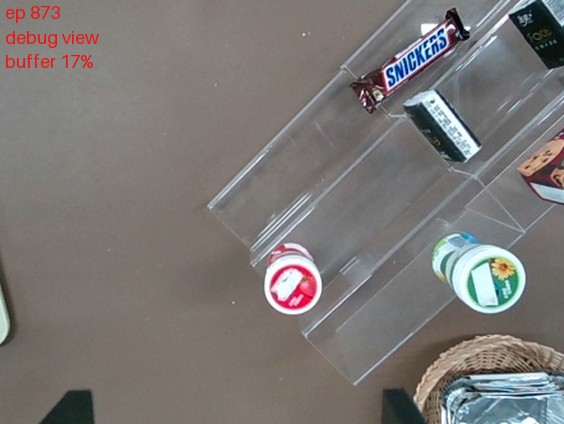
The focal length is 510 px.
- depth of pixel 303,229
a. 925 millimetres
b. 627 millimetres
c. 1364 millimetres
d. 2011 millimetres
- b
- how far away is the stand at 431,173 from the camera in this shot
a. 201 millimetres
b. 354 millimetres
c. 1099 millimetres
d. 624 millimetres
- d
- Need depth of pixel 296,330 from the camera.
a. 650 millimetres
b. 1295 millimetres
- a
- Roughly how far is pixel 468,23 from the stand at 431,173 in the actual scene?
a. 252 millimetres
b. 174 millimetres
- b
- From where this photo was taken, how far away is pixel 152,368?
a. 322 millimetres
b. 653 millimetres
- b
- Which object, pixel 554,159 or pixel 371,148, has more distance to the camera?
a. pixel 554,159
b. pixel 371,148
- b
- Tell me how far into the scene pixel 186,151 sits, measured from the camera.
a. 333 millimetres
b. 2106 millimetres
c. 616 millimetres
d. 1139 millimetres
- c
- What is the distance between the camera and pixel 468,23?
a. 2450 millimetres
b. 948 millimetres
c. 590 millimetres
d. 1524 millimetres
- c
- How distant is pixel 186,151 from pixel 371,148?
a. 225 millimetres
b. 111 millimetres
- a
